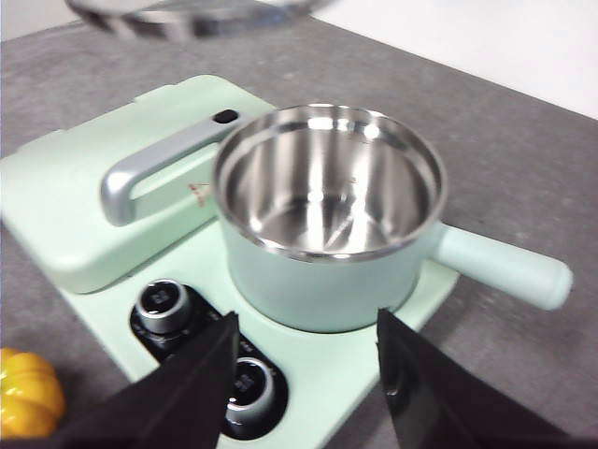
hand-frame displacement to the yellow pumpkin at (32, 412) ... 174 mm to the left, 136 mm down and 101 mm forward.
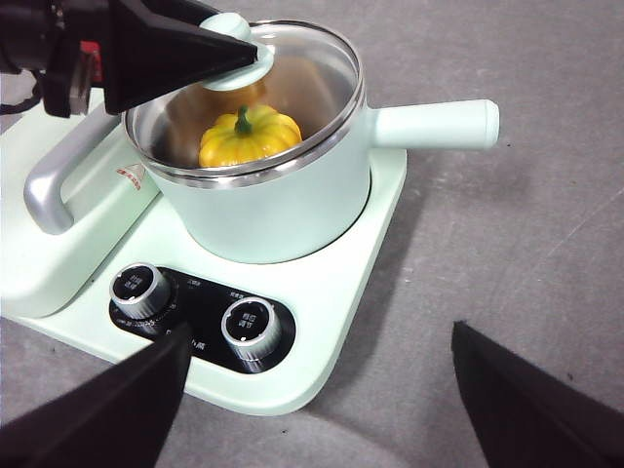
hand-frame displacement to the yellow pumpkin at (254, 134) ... 46 mm to the left, 25 mm up and 212 mm forward.
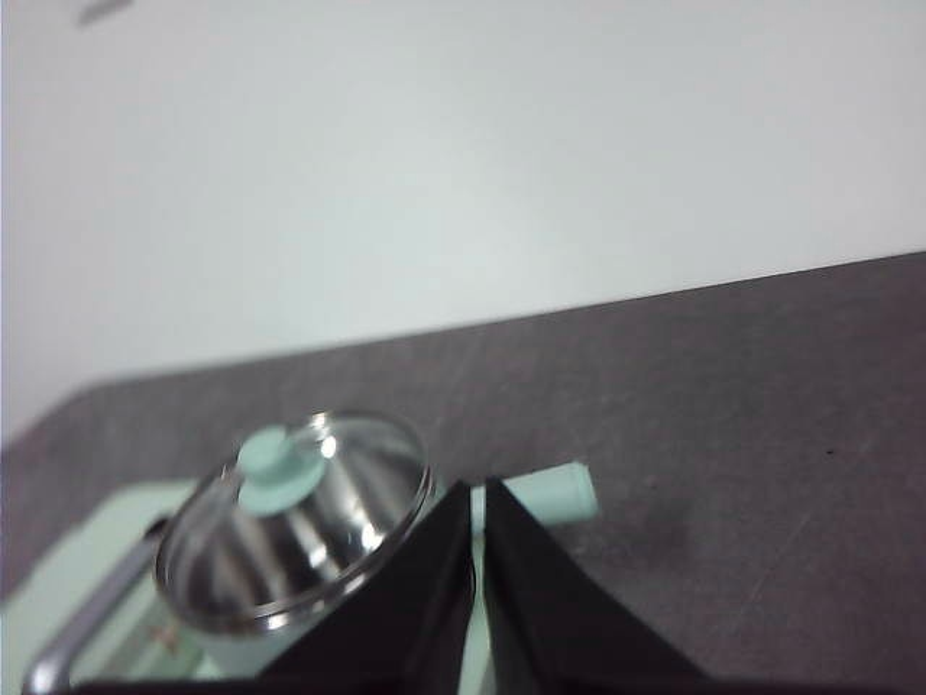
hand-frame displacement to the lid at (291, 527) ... 98 mm to the left, 145 mm down and 187 mm forward.
